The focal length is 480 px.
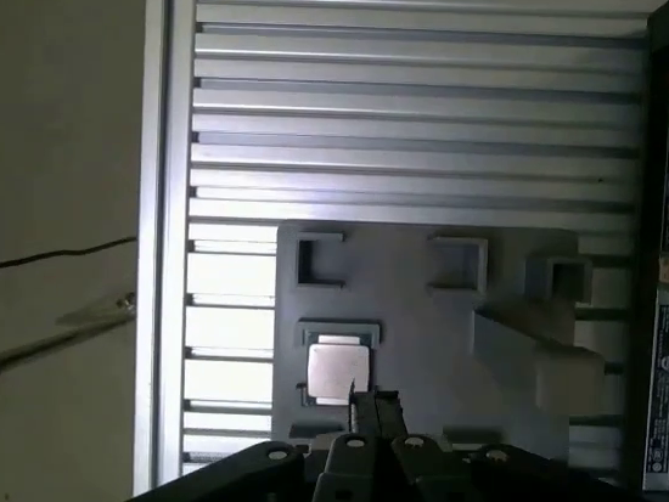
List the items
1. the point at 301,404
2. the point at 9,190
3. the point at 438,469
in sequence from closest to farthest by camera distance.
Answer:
the point at 438,469, the point at 301,404, the point at 9,190

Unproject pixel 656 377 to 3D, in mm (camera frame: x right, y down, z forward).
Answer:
(223, 88, 327)

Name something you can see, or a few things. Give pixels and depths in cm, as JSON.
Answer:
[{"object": "cpu", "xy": [336, 370], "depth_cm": 33.1}]

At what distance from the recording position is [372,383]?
346 millimetres

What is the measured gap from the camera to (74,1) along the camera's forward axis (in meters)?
1.188

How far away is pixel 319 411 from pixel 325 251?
116mm

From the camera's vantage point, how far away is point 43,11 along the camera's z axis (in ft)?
3.906

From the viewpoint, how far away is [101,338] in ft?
3.893

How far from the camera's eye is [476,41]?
350 millimetres

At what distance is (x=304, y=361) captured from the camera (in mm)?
345

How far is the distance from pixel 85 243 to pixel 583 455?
116.8 cm

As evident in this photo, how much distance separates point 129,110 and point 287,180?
99.8cm

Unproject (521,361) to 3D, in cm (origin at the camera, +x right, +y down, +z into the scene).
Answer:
(9.4, 5.6, 24.0)

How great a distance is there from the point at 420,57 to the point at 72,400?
4.005 ft

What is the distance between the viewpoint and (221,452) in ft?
1.166

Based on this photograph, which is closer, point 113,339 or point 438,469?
point 438,469

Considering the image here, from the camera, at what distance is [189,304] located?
357mm

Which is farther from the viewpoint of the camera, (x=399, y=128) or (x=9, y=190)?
(x=9, y=190)
